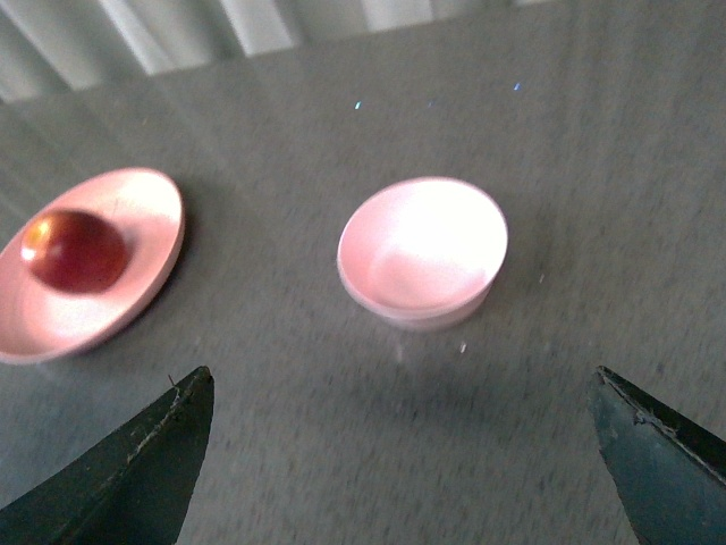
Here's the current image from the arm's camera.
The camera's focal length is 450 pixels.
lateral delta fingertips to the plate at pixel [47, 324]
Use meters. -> Left by 0.31 m.
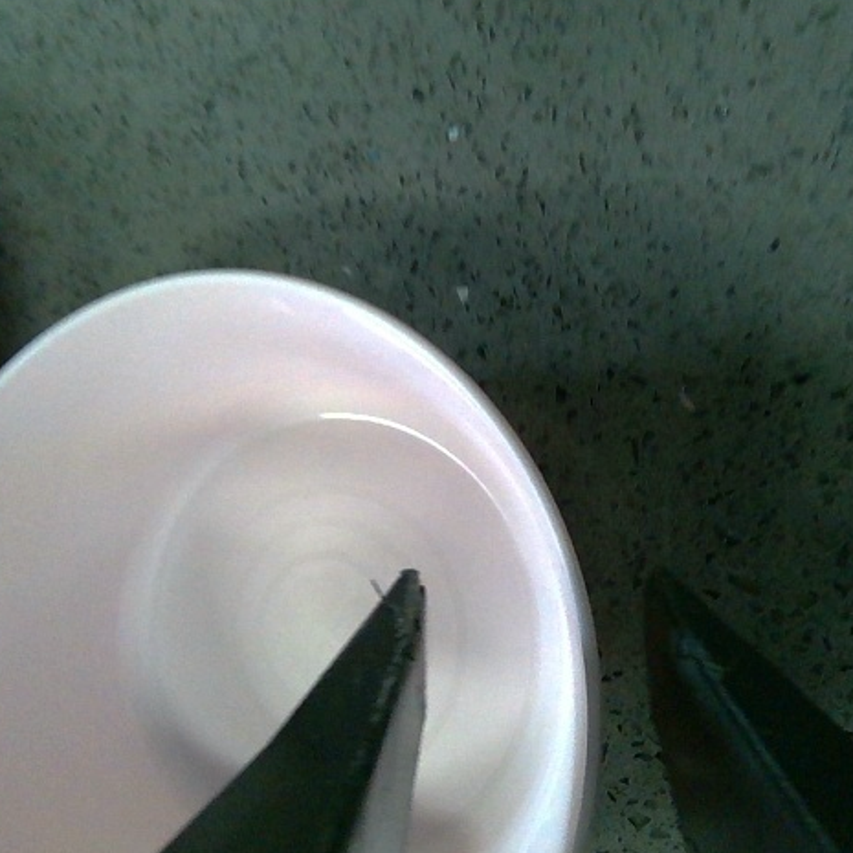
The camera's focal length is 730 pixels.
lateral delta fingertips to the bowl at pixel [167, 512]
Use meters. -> Left by 0.07 m.
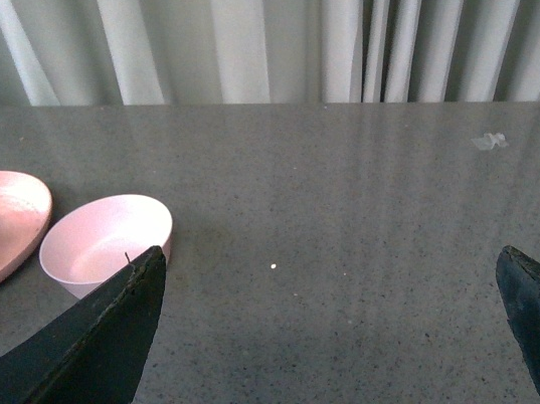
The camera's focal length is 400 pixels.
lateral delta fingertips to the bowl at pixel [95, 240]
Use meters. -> Left by 0.22 m.
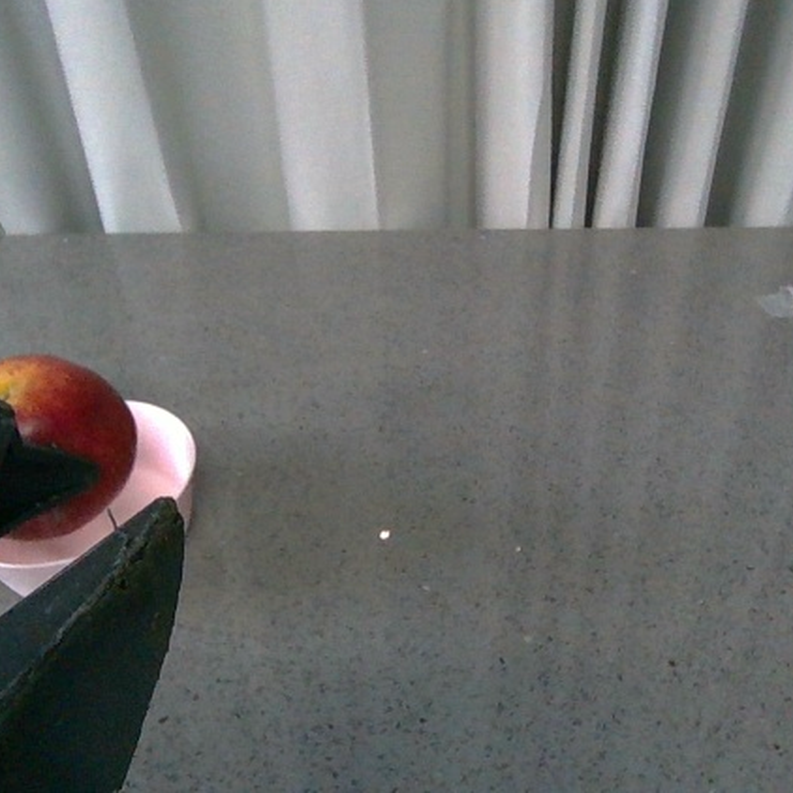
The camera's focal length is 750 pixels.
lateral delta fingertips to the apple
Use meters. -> Left by 0.17 m.
